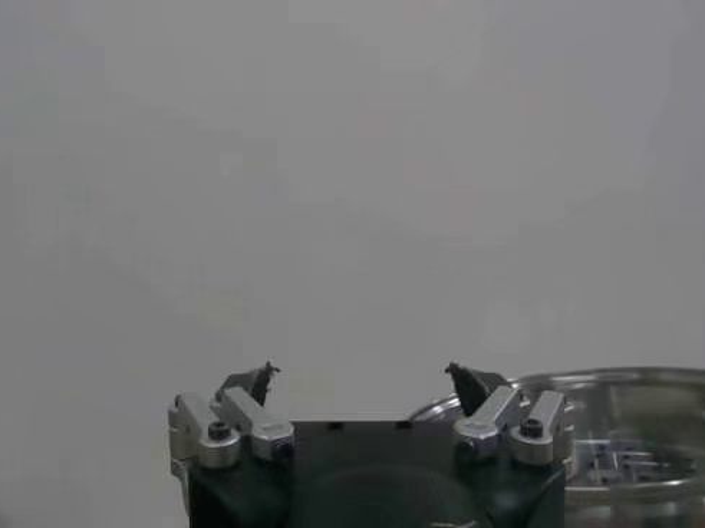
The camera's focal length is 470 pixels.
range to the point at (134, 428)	0.67 meters
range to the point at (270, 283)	0.67 meters
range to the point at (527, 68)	0.69 meters
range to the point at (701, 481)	0.25 meters
